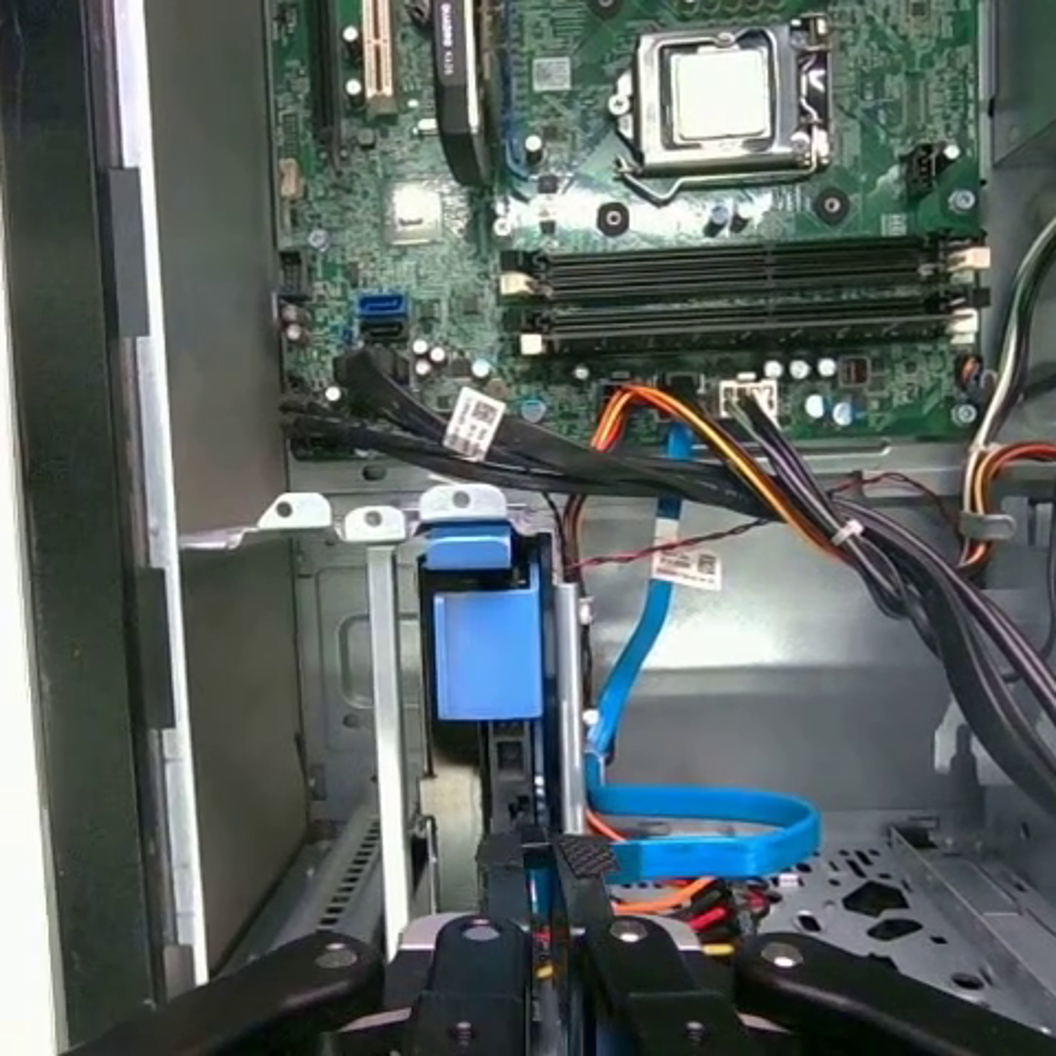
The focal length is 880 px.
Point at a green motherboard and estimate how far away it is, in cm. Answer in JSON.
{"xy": [379, 221], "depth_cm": 31.4}
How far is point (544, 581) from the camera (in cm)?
18.6
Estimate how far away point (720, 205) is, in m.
0.30
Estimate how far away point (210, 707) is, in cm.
24.4
